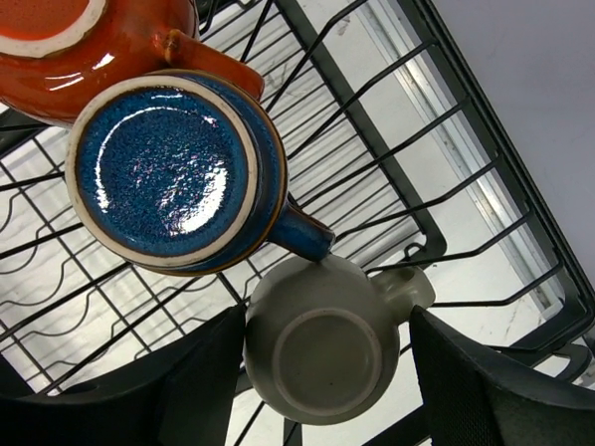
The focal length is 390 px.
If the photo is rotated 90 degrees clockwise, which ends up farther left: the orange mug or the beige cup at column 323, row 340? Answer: the beige cup
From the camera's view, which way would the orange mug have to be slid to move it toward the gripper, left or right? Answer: right
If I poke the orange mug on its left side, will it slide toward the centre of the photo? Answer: yes
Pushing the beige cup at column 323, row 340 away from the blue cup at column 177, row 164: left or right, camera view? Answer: right
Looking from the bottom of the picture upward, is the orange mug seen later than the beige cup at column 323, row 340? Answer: yes
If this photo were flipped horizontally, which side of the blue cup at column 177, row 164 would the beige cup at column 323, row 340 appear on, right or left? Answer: left
